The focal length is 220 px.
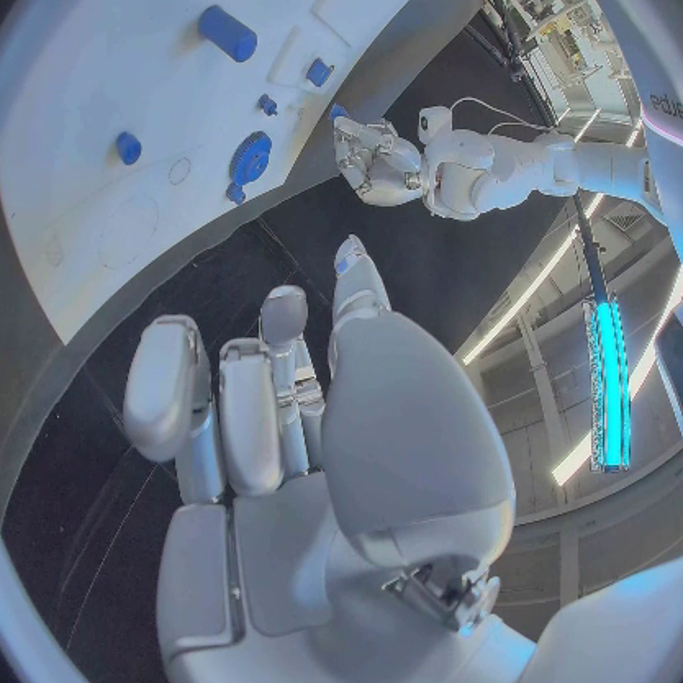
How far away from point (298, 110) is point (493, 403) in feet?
10.440

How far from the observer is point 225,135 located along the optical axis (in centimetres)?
16.1

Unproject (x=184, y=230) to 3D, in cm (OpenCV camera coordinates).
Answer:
(-18.6, -10.4, 20.9)

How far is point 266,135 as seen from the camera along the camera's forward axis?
0.212 metres

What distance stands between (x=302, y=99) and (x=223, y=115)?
125mm

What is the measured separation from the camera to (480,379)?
263.7cm

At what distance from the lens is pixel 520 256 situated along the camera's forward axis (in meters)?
1.068

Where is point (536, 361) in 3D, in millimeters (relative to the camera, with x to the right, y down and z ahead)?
(2191, 184, 1894)

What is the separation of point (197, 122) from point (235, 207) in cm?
16.8

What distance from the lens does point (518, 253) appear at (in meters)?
1.060

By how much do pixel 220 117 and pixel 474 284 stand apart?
1341 millimetres

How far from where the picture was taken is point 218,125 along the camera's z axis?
144 millimetres

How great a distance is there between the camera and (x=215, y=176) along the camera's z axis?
19.5cm

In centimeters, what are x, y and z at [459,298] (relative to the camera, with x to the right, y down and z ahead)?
(69.1, -20.0, 117.3)

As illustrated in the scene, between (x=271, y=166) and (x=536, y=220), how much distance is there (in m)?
1.541

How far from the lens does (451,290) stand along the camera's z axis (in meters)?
1.150

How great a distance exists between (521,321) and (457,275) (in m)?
1.951

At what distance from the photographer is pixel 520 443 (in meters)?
2.134
